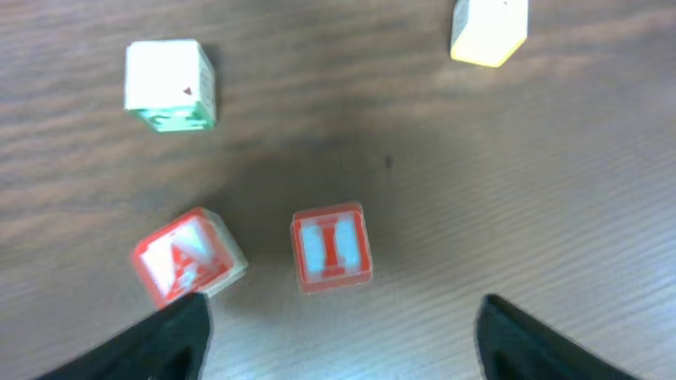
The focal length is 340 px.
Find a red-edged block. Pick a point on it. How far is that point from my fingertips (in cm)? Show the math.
Where the fingertips would meet: at (337, 311), depth ≈ 9.5 cm
Red-edged block: at (334, 265), depth ≈ 13.9 cm
Ahead = object depth - fingertip depth = 13.9 - 9.5 = 4.4 cm
Right of the fingertips ≈ -0.2 cm
Down from the fingertips ≈ -0.3 cm
Distance = √(ahead² + right² + down²) = √(4.4² + (-0.2)² + (-0.3)²) = 4.4 cm
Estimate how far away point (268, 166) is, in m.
0.176
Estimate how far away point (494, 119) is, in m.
0.193
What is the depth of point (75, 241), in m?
0.160
